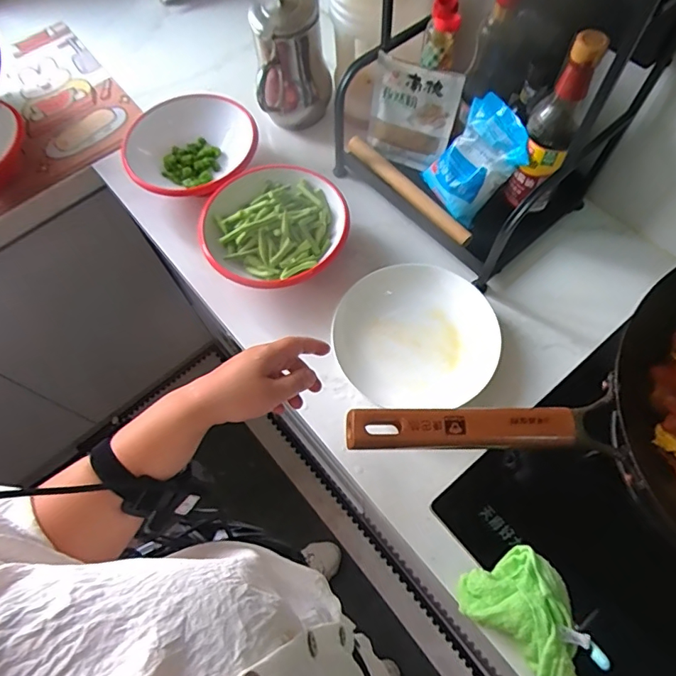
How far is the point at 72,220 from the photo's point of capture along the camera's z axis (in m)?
0.88

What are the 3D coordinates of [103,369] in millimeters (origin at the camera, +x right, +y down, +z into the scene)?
(-591, 80, 1217)

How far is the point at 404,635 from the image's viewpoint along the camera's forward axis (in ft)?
3.86

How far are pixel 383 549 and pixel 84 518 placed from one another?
3.343ft

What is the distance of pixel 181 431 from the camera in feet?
1.41

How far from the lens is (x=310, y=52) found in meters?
0.69

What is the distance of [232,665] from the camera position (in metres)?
0.24

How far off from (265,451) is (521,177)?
3.332 ft

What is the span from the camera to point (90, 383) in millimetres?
1221

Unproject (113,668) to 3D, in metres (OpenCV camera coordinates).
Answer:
(-0.099, 0.145, 0.212)

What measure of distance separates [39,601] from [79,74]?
3.412 ft

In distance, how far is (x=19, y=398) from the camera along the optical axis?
3.574 ft

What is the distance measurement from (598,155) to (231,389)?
0.55 meters

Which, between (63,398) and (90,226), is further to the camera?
(63,398)

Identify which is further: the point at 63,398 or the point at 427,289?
the point at 63,398

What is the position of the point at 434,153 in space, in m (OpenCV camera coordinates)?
(0.139, -0.267, 0.698)

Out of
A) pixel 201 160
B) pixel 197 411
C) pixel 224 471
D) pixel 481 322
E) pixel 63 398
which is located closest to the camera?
pixel 197 411

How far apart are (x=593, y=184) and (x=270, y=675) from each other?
0.70m

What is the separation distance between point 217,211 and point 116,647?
56.0cm

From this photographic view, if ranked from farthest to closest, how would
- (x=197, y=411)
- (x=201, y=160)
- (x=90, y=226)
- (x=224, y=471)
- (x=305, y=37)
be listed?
(x=224, y=471), (x=90, y=226), (x=201, y=160), (x=305, y=37), (x=197, y=411)

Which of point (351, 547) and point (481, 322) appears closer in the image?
point (481, 322)

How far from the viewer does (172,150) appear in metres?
0.75

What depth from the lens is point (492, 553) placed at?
1.715 ft
